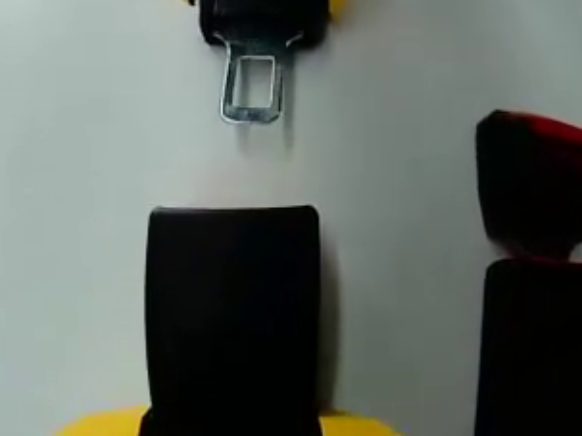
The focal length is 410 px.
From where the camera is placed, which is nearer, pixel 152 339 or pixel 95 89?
pixel 152 339

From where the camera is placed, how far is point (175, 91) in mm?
156

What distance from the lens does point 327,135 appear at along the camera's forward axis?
15.2 cm

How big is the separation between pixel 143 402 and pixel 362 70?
155mm

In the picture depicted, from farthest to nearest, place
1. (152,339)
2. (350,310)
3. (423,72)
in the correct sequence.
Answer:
(423,72) > (350,310) > (152,339)

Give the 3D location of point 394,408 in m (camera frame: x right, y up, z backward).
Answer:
(0.038, -0.066, -0.129)

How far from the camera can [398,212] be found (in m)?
0.146

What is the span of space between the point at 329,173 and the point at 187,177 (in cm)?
5.3

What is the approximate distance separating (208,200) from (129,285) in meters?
0.042

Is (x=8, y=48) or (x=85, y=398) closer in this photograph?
(x=85, y=398)

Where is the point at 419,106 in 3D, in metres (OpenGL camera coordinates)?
(0.054, 0.045, -0.157)

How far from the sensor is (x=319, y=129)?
0.153 m

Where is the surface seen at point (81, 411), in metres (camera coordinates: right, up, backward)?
(-0.075, -0.074, -0.124)

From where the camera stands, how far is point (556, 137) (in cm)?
12.3

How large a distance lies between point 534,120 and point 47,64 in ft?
0.699

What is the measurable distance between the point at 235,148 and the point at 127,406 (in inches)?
4.09

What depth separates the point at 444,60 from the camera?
0.163 metres

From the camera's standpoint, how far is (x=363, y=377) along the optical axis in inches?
5.17

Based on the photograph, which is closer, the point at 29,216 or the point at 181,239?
the point at 181,239

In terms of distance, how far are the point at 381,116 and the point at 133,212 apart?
0.338ft

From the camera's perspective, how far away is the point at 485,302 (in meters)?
0.128

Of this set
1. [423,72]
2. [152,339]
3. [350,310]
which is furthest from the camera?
[423,72]

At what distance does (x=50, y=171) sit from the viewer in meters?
0.147
